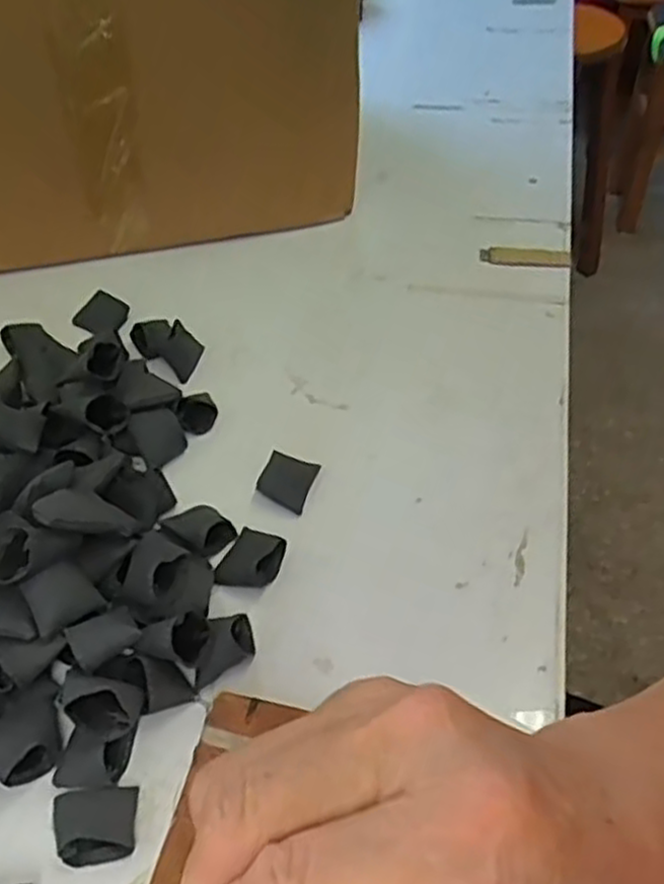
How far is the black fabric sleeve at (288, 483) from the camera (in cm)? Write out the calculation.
Opposite edges: (314, 463), (292, 515)
Real size ~ 3.8 cm
Size in the image = sqrt((314 - 292)**2 + (515 - 463)**2) = 56 px
Focal length ~ 780 px
Distance = focal length * real size / size in the image = 780 * 3.8 / 56 = 52.9 cm
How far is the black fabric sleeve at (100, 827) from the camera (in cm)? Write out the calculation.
Opposite edges: (52, 825), (135, 825)
Real size ~ 4.0 cm
Size in the image = 135 - 52 = 83 px
Distance = focal length * real size / size in the image = 780 * 4.0 / 83 = 37.6 cm
